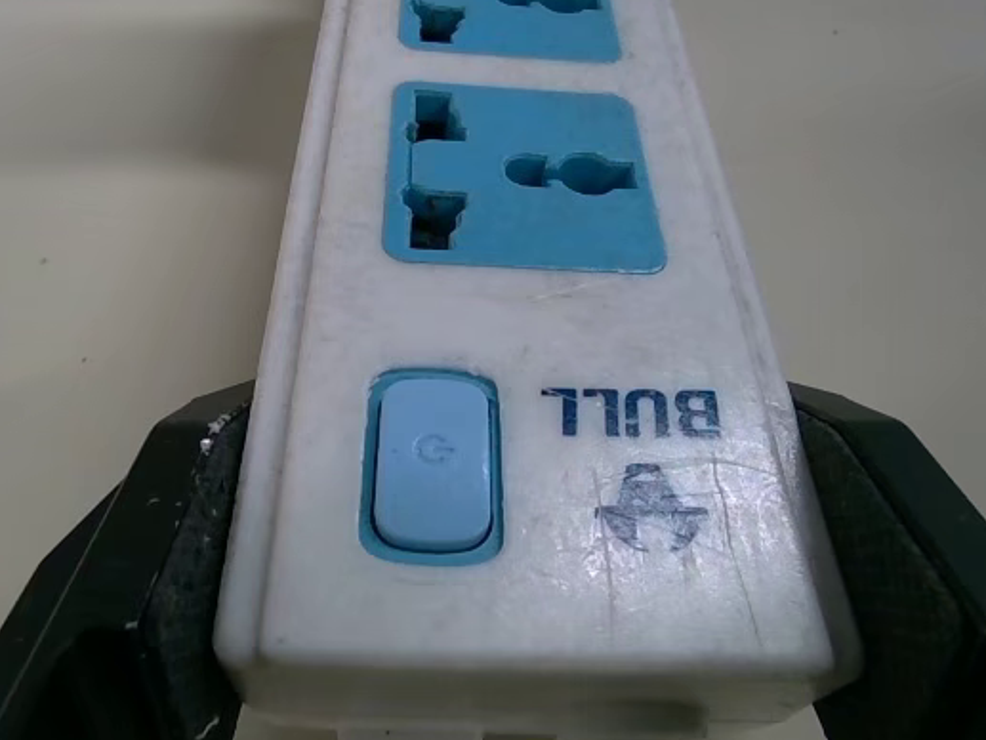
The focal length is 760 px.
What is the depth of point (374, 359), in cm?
7.9
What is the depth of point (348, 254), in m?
0.088
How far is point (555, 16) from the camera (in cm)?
11.8
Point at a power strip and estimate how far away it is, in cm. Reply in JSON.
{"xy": [525, 512], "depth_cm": 7.0}
